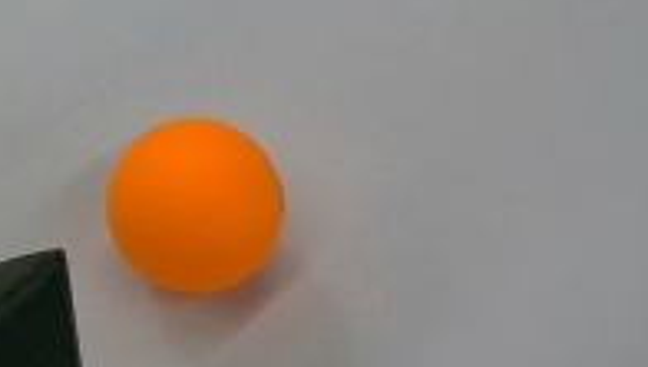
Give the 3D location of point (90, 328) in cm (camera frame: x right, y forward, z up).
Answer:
(-5.6, 17.2, -3.5)

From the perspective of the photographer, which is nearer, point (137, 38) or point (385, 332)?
point (385, 332)

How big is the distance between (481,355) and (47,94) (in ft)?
0.458

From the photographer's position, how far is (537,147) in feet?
0.714

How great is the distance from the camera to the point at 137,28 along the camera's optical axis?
0.226 m

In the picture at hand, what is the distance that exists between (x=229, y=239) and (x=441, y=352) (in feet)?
0.201

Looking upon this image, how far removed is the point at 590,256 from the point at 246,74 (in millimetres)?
113

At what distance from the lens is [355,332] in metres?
0.178

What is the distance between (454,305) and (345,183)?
0.046m

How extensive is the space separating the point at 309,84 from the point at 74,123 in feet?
0.223

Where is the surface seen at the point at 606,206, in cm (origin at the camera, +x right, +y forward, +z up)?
(8.3, 20.9, -0.7)

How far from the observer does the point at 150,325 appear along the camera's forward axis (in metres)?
0.174

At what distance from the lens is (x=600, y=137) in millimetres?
223

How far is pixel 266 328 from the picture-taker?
0.176 m

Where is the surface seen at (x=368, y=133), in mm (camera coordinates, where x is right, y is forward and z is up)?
(13, 214, 14)

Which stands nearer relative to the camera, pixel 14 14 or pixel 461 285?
pixel 461 285

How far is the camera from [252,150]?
6.61 inches

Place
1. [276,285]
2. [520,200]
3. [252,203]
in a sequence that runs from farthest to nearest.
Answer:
[520,200] > [276,285] > [252,203]

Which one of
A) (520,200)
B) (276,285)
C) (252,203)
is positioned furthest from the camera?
(520,200)

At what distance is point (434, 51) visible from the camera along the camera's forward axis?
23.5 centimetres

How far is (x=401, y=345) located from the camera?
0.583ft

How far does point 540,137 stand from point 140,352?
0.133 metres
